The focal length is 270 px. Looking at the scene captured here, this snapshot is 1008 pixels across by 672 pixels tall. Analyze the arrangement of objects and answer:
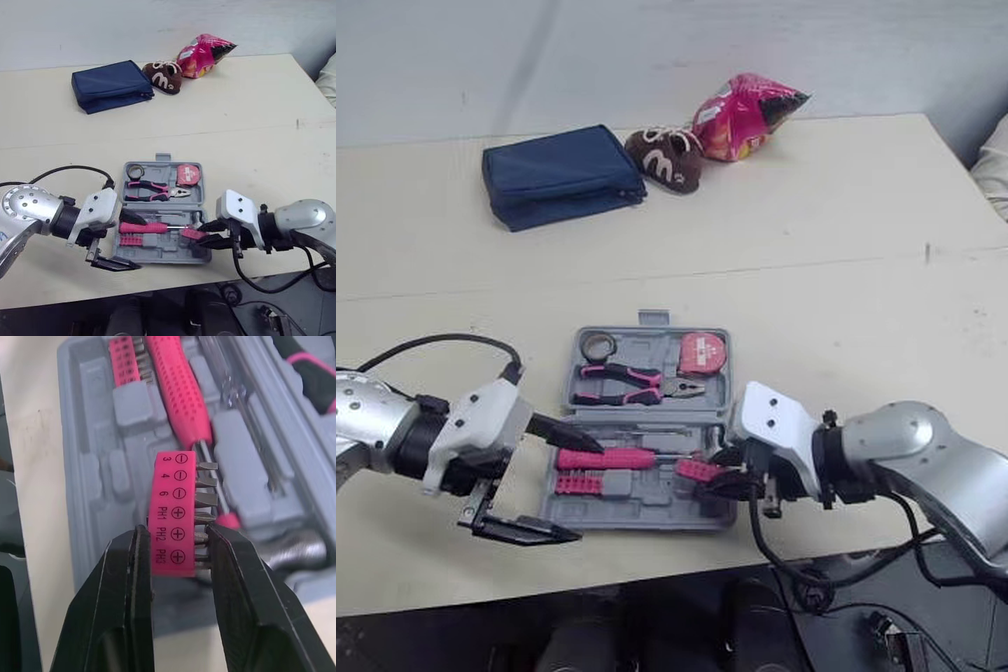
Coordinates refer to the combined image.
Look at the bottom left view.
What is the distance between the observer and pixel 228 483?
132 millimetres

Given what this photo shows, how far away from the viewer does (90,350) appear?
0.623 ft

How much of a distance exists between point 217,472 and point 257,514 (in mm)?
29

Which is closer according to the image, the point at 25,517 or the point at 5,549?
the point at 25,517

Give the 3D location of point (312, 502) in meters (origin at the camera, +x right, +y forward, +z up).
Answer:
(0.065, 0.124, 0.001)

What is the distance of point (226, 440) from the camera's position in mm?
142

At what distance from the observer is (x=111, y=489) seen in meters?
0.15

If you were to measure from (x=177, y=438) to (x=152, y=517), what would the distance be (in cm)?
7.1

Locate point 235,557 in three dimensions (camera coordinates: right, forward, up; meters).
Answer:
(0.018, 0.073, -0.014)

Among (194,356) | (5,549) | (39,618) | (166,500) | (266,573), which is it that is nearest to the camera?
(266,573)

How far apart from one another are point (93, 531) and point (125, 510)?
2.1cm

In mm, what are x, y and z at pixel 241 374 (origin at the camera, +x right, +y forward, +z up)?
(42, 158, 75)

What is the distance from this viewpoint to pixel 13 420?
19.4 centimetres

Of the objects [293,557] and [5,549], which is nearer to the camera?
[293,557]

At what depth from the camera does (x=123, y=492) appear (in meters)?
0.14

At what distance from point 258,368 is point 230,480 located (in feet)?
0.23

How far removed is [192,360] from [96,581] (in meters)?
0.16

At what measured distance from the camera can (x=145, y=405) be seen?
0.16 m

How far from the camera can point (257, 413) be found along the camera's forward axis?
0.474 feet

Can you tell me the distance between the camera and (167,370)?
16.4cm

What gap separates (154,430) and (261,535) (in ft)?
0.28

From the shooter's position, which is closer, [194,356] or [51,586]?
[51,586]

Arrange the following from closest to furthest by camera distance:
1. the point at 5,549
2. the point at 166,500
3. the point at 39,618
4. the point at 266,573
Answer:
the point at 266,573 < the point at 166,500 < the point at 39,618 < the point at 5,549
